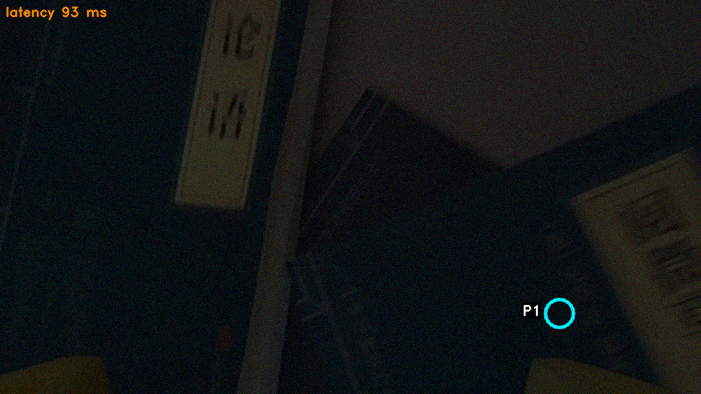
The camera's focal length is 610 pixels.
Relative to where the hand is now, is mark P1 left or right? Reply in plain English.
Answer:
To bring the tool in line with mark P1, nudge it right.
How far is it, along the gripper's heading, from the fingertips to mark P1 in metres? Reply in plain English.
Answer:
Only counting the approach direction, mark P1 is forward of the fingertip plane by 0.059 m.
